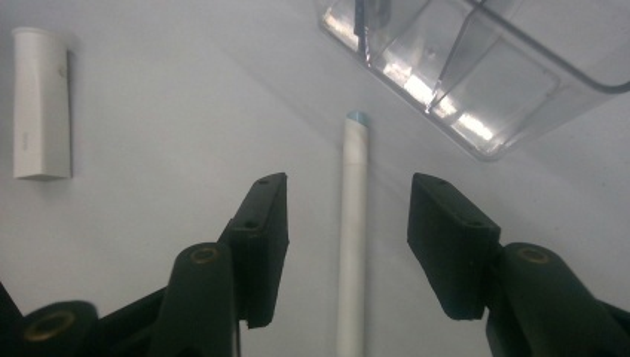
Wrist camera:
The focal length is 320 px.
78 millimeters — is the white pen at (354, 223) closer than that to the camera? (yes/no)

no

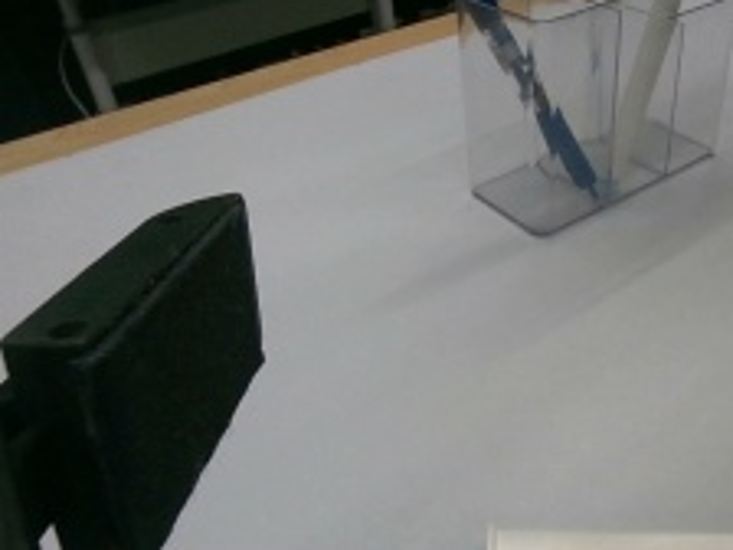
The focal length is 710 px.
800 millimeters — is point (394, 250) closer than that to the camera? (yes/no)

yes

